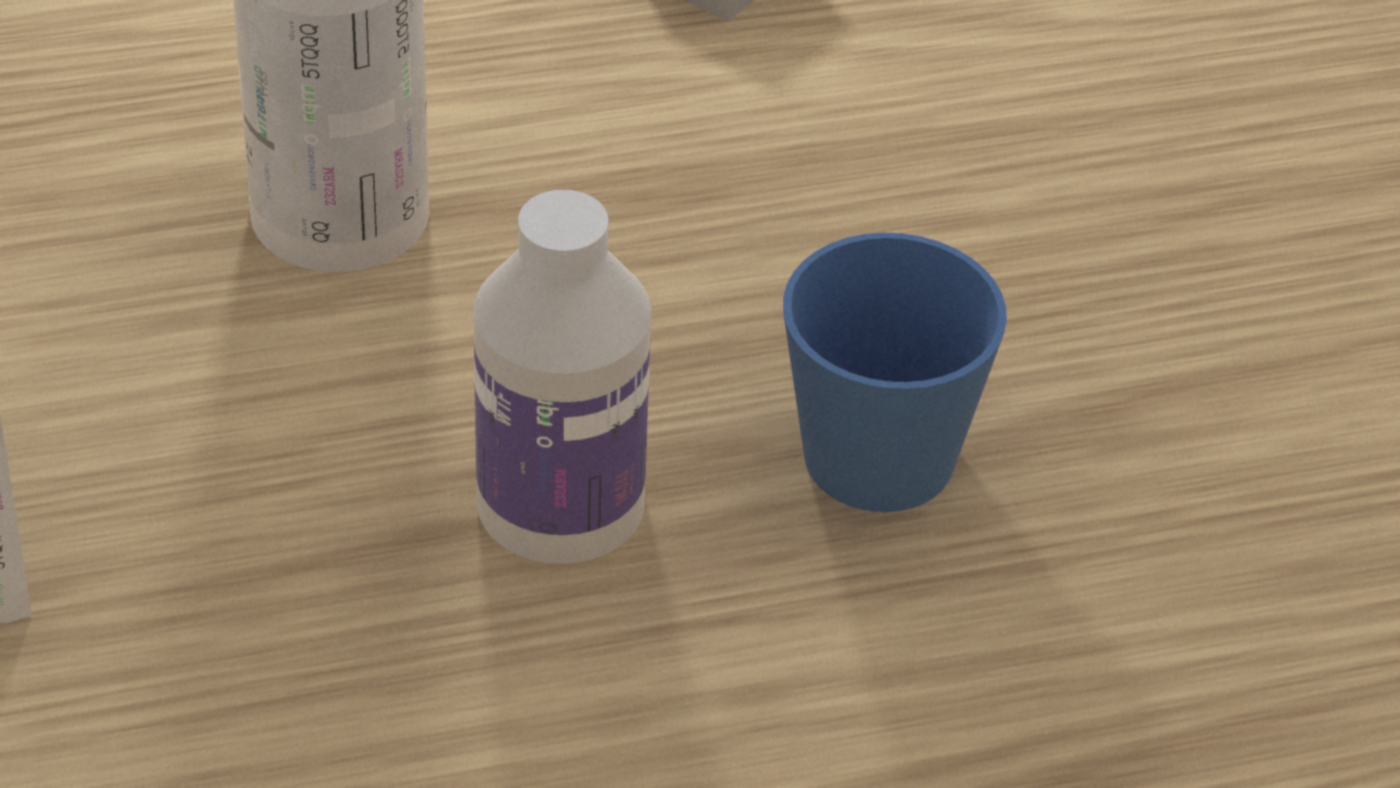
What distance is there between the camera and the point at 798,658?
1193 mm

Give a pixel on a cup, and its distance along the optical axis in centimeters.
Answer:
[889, 336], 126.0 centimeters

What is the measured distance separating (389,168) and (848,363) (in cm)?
19.0

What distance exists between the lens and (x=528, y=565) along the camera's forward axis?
121.9 cm

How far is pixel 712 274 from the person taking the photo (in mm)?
1328

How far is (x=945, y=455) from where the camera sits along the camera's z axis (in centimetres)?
122.7

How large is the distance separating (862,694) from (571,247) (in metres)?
0.188

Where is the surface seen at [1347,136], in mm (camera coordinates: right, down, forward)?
(264, -105, 1399)

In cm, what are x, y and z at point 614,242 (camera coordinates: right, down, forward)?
(-3.3, -5.9, 133.9)

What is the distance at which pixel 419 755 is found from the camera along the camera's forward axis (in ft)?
3.796

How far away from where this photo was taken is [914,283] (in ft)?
4.083

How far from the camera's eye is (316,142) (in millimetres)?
1275

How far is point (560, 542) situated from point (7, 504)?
0.194 m

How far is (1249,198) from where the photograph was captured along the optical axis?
4.496 feet

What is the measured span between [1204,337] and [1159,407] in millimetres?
44

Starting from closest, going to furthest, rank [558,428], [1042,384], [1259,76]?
[558,428] → [1042,384] → [1259,76]

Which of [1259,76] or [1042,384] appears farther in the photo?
[1259,76]

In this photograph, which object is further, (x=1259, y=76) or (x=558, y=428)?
(x=1259, y=76)
